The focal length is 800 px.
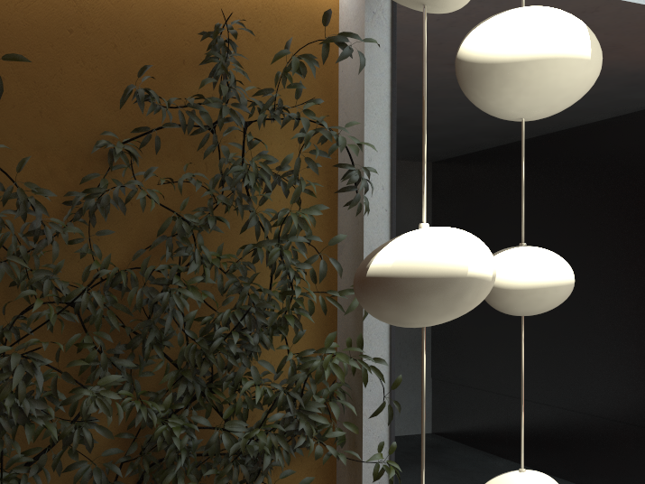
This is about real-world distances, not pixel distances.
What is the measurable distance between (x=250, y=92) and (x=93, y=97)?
61 centimetres

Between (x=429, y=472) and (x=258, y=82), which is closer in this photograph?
(x=258, y=82)

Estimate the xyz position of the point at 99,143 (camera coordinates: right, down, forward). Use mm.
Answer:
(-786, -348, 2856)

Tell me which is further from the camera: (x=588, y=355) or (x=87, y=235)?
(x=588, y=355)

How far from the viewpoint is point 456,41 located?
4356mm

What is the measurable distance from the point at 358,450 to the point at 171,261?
103cm

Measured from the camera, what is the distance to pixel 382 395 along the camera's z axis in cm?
312

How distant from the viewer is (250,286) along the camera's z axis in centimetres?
298

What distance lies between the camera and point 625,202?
6.16 metres

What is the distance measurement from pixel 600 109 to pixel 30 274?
15.3ft

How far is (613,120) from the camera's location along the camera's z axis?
248 inches

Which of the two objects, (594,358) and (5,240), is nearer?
(5,240)

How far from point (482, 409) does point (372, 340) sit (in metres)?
5.14

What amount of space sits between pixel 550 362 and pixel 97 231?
16.6ft

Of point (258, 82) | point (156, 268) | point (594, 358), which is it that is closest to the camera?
point (156, 268)

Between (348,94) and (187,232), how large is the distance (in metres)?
0.93

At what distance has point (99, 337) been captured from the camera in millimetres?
2962

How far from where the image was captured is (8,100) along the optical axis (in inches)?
113

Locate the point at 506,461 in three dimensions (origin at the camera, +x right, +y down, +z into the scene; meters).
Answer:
(1.72, 2.06, 7.40)

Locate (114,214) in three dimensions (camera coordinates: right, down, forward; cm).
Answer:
(-77, -10, 300)

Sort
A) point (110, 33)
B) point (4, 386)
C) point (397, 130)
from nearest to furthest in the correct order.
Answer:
1. point (4, 386)
2. point (110, 33)
3. point (397, 130)

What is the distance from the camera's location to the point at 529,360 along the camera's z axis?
7212 millimetres

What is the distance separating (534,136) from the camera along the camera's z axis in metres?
7.22
